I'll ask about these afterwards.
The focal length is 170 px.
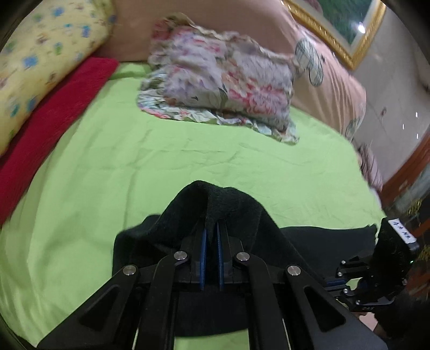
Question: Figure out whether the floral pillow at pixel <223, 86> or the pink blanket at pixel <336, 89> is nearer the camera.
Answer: the floral pillow

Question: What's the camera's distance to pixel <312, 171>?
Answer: ~450 mm

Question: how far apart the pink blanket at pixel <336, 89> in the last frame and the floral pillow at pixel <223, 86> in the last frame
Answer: ~640 mm

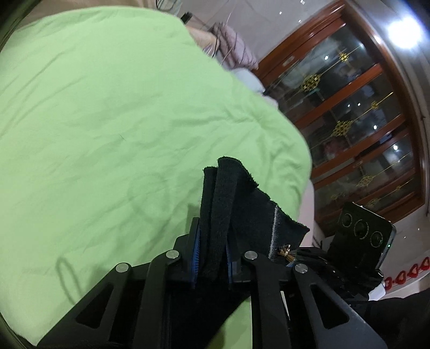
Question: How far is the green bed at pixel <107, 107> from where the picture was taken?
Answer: ~166 mm

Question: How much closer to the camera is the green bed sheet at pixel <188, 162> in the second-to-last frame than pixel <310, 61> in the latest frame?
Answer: 1083 mm

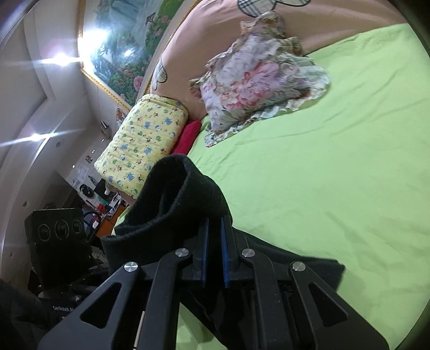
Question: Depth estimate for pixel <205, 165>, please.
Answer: ~480 mm

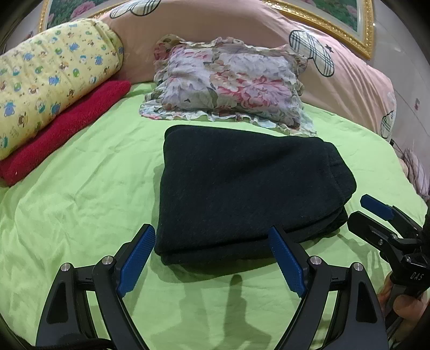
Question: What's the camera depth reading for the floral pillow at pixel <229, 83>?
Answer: ~364 mm

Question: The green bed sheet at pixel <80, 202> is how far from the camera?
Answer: ~176 mm

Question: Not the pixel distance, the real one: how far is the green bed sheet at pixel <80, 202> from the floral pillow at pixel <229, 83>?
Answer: ~399 mm

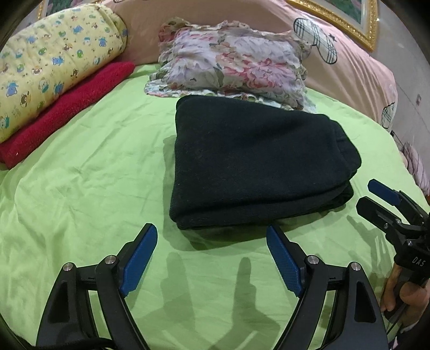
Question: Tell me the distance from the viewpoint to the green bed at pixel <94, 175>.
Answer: ~176 mm

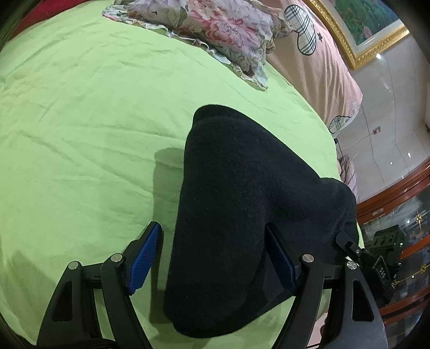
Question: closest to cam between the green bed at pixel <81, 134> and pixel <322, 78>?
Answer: the green bed at pixel <81, 134>

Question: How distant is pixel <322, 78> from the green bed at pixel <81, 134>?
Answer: ~825 mm

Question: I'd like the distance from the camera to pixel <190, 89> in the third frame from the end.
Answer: ~370 mm

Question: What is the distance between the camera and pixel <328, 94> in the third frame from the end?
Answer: ~450 mm

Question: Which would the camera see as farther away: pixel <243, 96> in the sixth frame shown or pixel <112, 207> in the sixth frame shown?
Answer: pixel <243, 96> in the sixth frame shown

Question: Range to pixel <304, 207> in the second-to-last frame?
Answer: ~158 mm

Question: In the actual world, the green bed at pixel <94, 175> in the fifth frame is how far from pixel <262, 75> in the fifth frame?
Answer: ~419 mm

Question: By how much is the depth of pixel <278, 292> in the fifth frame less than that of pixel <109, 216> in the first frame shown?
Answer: 58 mm

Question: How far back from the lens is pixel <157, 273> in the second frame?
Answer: ~61 mm

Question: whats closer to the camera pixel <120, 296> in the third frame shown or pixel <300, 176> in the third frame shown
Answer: pixel <120, 296> in the third frame shown

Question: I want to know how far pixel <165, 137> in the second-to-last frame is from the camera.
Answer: ~243 mm

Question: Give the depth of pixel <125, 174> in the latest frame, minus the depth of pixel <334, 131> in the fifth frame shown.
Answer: -72 mm

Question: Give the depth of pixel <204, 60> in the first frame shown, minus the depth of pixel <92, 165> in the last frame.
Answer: 217 mm

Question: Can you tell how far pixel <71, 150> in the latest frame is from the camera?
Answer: ~95 mm

